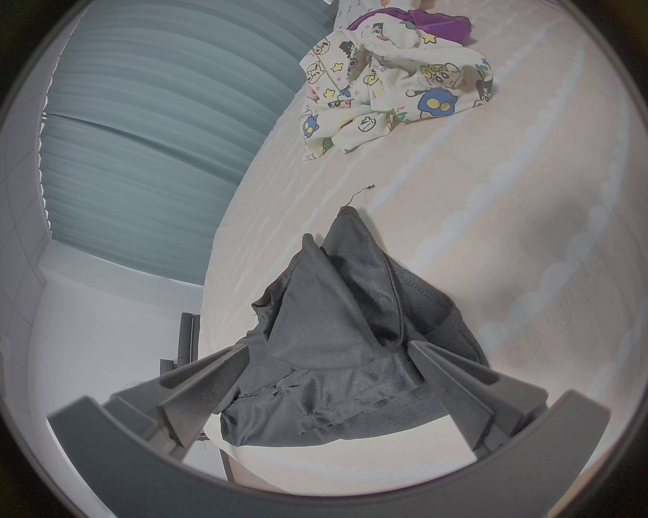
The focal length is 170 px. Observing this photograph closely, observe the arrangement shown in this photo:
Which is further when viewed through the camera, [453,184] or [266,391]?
[266,391]

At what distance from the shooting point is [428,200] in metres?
0.13

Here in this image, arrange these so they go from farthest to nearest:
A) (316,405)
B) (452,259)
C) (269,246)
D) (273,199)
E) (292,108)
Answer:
(292,108)
(273,199)
(269,246)
(316,405)
(452,259)

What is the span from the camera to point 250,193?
690mm

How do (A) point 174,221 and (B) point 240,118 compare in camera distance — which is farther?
(A) point 174,221

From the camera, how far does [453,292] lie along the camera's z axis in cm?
10.4

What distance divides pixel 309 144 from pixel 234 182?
150.0 centimetres

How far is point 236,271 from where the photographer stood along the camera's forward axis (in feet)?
1.67

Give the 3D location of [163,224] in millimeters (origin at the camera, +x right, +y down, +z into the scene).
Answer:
(-1753, -381, 1473)

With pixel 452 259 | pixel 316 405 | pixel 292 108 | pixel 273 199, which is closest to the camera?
pixel 452 259

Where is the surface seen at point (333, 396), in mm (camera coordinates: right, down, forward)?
(9, 123, 132)

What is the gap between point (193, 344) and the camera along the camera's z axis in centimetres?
171.2

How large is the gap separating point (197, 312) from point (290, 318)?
2.58 meters

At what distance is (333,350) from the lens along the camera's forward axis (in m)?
0.13

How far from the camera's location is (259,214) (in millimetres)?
480

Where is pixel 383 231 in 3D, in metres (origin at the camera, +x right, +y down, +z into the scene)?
(0.057, -0.027, 0.162)

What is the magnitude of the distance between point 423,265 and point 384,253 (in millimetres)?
37

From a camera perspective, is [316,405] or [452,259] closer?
[452,259]

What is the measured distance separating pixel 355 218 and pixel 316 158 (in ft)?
0.69

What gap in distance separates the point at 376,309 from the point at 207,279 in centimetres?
126.7

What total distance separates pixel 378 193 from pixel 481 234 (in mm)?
109

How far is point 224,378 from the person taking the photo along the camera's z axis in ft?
0.21

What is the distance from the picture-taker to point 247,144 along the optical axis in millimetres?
1214
